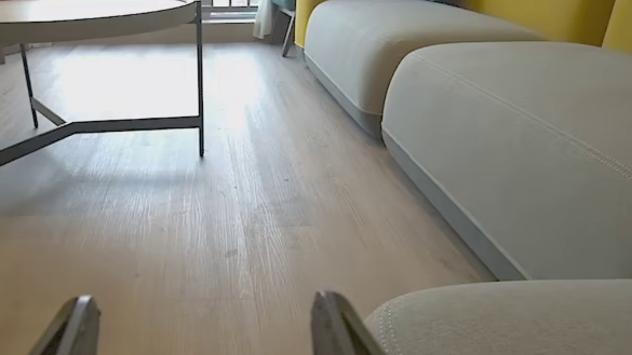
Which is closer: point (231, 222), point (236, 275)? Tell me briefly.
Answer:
Point (236, 275), it seems.
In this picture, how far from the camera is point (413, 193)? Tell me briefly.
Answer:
Roughly 1.45 m from the viewpoint.
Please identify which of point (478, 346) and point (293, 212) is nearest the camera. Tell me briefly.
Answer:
Point (478, 346).
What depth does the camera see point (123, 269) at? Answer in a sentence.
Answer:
That's 1.05 m.
